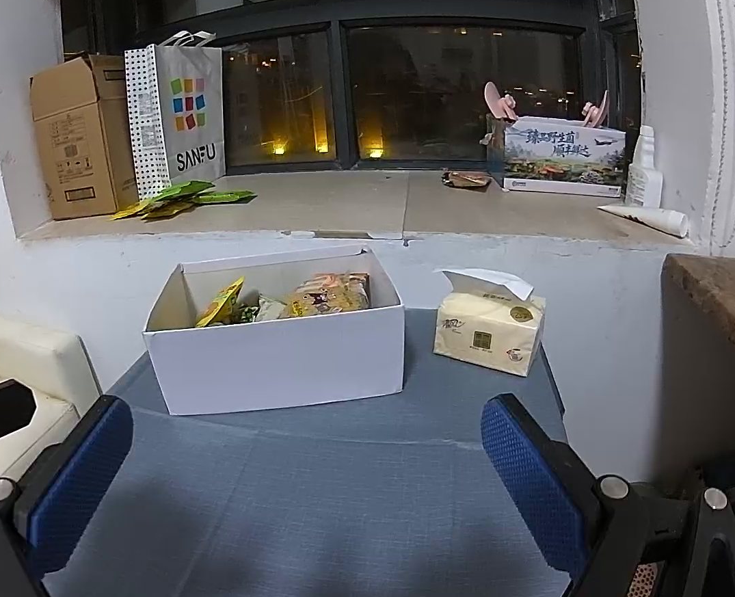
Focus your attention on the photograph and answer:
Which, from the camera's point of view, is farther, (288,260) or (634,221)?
(634,221)

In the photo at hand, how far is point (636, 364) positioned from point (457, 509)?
21.39 inches

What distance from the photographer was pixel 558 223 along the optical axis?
65.9 cm

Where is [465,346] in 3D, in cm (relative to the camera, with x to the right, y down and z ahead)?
(12.6, 6.1, 52.5)

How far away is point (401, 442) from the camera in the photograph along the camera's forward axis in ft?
1.378

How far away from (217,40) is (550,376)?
1150 mm

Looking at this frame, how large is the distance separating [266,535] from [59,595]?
7.88 inches

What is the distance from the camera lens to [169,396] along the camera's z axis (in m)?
0.431

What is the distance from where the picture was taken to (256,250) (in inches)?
26.34

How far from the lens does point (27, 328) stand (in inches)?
32.20

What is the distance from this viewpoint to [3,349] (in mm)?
790

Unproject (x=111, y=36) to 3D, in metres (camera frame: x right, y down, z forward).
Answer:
(-0.768, -0.824, 0.943)

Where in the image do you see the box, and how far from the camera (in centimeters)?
(282,366), 44.1 centimeters

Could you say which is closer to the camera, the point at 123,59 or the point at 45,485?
the point at 45,485

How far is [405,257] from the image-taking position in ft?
2.110

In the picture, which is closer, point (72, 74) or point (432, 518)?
point (432, 518)

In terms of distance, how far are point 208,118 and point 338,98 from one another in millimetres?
362

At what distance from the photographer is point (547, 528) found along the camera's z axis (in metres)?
0.078
